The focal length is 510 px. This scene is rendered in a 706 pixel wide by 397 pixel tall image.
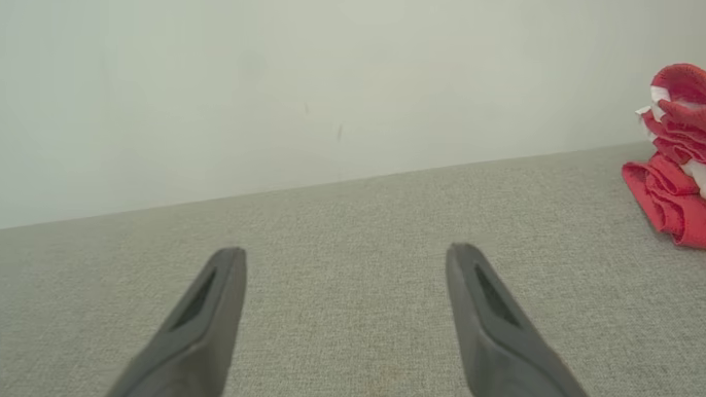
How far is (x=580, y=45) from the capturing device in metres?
0.577

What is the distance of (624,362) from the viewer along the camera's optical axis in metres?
0.219

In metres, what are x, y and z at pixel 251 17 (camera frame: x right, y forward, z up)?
(-0.117, 0.608, 0.207)

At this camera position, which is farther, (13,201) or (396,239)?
(13,201)

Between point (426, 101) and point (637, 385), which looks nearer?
point (637, 385)

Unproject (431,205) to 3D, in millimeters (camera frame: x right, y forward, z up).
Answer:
(61, 391, -6)

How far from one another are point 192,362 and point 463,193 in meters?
0.340

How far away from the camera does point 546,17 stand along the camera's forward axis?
57.0cm

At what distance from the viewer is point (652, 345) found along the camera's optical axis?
0.225 m

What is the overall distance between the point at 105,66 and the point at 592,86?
0.589 meters

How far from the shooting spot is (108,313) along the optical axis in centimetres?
32.9

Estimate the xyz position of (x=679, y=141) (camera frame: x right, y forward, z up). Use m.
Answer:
(0.216, 0.331, 0.038)

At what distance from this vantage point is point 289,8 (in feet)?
1.969

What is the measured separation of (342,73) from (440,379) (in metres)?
0.457

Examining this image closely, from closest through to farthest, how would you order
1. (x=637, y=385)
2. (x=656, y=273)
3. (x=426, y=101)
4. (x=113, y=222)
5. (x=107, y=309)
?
(x=637, y=385)
(x=656, y=273)
(x=107, y=309)
(x=113, y=222)
(x=426, y=101)

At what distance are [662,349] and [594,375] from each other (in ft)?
0.119

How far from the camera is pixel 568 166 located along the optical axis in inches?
16.74

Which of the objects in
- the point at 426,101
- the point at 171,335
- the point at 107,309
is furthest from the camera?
the point at 426,101

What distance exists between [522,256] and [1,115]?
2.325 feet

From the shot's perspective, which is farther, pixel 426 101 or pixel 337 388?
pixel 426 101

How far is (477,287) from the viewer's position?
3.83 inches

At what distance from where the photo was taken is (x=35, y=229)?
0.525m

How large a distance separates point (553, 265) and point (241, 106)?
468 millimetres
